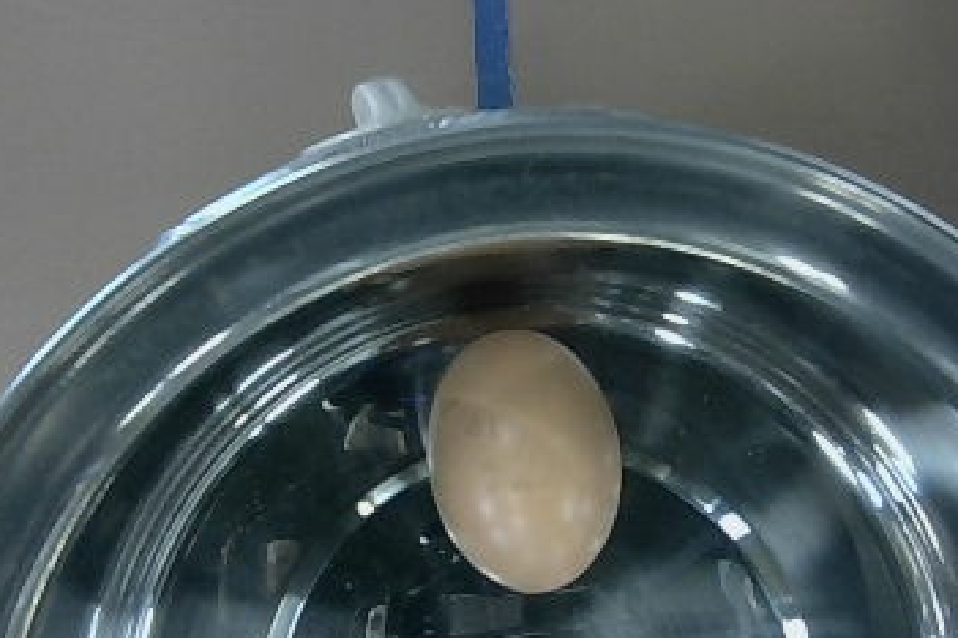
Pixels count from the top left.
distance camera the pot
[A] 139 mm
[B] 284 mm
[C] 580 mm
B
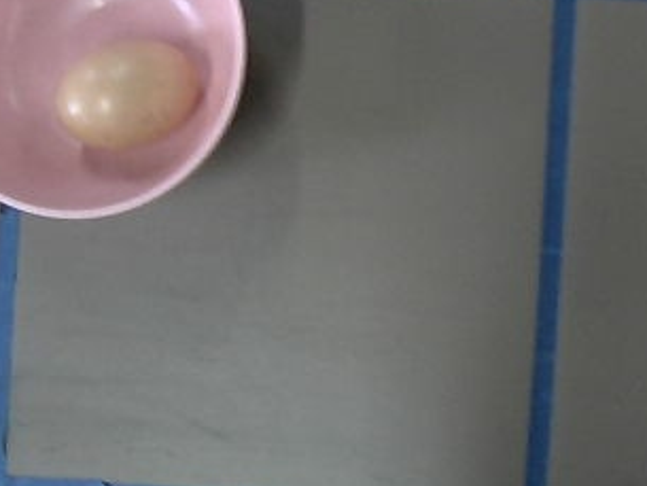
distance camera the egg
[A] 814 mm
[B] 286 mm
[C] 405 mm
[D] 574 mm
C
